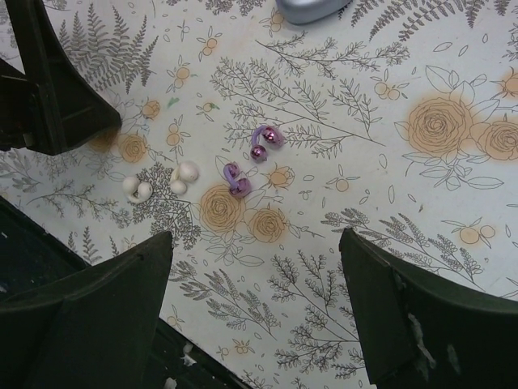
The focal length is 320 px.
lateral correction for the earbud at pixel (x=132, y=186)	Left
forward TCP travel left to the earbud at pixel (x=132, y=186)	105 millimeters
